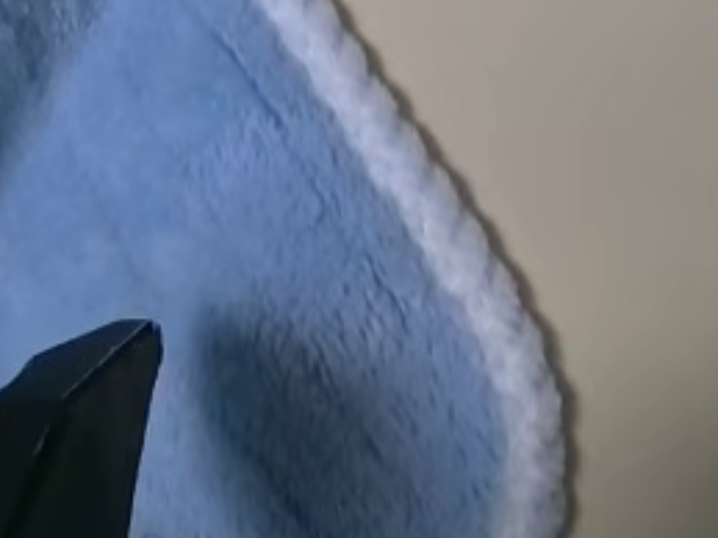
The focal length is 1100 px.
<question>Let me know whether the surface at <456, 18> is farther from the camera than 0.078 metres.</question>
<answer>Yes.</answer>
